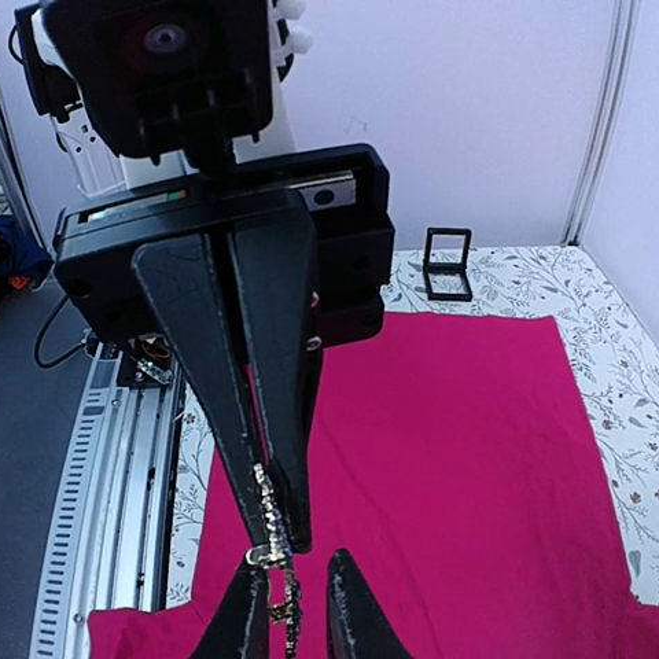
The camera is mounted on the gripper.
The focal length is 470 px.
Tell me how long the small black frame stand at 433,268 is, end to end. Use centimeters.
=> about 11.2 centimeters
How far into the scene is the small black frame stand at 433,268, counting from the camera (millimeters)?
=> about 715 millimeters
